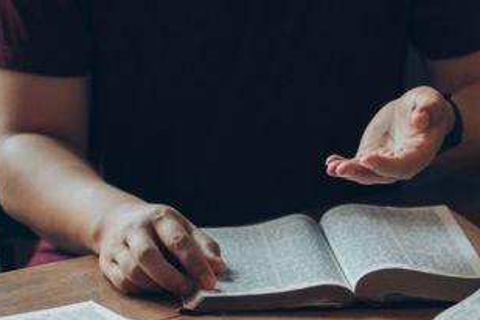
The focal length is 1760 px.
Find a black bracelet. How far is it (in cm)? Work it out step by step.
Pixel: (457, 126)
Opposite edges: (449, 92), (452, 148)
Size in the image = sqrt((452 - 449)^2 + (148 - 92)^2) = 56 px
Physical size: about 5.2 cm
Distance = focal length * physical size / size in the image = 1760 * 5.2 / 56 = 163.4 cm
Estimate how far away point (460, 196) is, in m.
1.691
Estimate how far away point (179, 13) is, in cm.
169.2
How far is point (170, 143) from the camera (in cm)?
173.0
